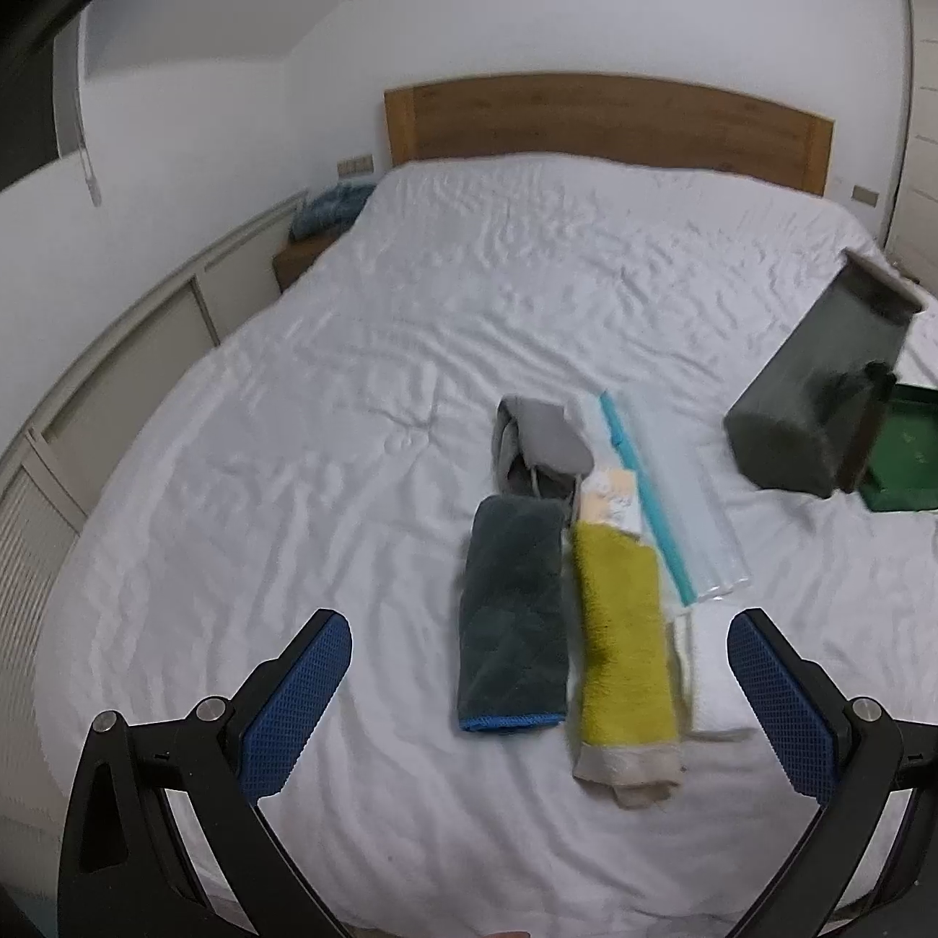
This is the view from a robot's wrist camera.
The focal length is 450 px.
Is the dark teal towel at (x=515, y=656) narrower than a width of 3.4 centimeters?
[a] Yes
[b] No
[b]
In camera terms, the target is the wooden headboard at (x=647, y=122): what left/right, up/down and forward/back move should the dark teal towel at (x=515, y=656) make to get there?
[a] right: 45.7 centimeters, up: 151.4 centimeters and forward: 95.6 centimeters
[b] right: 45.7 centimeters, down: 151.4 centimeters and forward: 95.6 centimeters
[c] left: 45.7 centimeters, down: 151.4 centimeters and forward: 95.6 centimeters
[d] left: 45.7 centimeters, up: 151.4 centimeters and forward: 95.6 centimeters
[a]
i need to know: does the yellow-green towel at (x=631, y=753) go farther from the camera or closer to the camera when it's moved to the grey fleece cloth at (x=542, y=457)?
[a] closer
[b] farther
[b]
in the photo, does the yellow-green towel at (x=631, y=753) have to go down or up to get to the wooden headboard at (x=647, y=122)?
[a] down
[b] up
[b]
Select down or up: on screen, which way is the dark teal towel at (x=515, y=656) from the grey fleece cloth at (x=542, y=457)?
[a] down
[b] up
[a]
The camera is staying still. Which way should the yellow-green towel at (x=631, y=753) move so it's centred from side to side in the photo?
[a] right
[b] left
[b]
